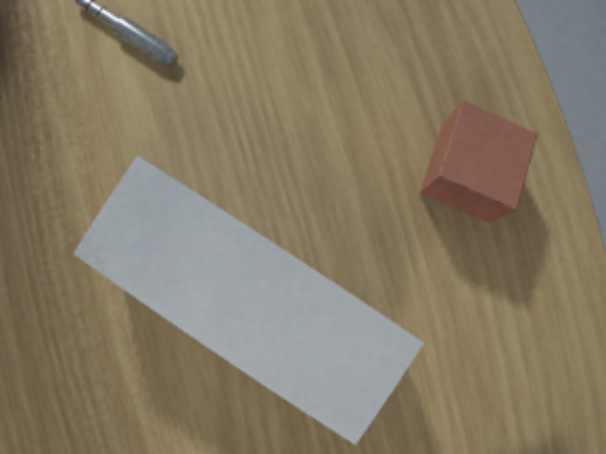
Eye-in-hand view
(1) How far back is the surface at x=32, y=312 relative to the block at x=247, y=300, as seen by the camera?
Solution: 0.048 metres
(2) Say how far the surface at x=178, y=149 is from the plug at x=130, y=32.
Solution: 0.059 metres
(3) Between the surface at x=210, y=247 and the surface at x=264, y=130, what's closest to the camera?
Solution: the surface at x=210, y=247
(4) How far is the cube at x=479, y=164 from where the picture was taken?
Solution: 0.212 metres
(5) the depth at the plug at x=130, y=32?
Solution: 0.241 metres
